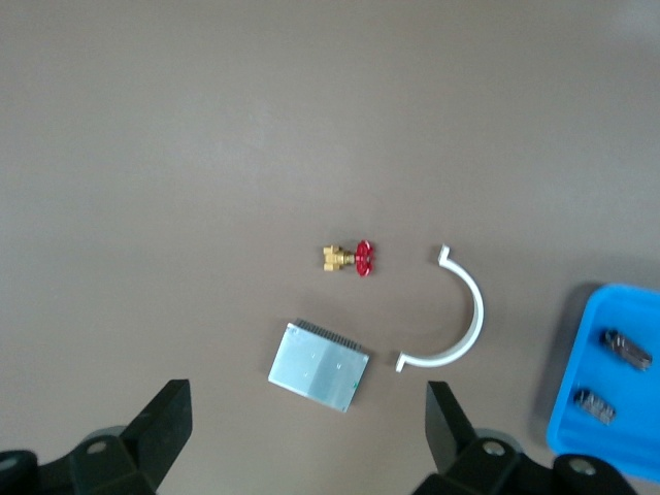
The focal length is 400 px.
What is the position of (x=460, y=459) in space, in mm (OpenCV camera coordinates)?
(33, 55, 104)

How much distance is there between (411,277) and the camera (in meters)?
0.600

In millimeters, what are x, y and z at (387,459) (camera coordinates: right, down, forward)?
(87, 336, 643)

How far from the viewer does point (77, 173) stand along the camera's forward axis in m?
0.648

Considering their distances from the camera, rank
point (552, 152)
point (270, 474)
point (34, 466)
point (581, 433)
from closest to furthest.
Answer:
point (34, 466)
point (552, 152)
point (581, 433)
point (270, 474)

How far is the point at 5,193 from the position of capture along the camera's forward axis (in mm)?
669

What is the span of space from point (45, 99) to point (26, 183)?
5.58 inches

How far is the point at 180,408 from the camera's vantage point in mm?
143

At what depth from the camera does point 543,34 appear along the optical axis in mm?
534

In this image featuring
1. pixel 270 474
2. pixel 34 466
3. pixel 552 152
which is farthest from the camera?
pixel 270 474

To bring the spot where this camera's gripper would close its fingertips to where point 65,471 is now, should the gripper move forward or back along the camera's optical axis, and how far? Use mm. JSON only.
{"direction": "back", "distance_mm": 63}

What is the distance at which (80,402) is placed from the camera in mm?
704

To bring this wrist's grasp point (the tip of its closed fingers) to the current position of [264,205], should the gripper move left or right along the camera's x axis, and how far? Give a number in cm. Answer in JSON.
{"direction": "left", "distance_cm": 9.5}

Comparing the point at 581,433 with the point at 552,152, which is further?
the point at 581,433

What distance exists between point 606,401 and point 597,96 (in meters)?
0.434

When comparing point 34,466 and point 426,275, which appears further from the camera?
point 426,275

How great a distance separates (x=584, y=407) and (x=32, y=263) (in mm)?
905

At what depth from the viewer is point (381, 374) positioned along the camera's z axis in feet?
2.054

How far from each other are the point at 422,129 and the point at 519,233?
204mm

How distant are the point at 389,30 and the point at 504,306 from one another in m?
0.431

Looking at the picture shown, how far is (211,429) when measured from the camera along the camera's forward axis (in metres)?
0.677

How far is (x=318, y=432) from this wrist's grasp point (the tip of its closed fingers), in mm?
542

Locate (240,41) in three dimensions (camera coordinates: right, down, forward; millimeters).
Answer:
(-137, -311, 587)

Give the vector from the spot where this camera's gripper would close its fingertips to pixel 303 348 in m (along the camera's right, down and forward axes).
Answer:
(-0.034, 0.082, 0.434)

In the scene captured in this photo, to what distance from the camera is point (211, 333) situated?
65.4 cm

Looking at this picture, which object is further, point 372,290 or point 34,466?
point 372,290

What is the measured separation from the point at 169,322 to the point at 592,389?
2.173 feet
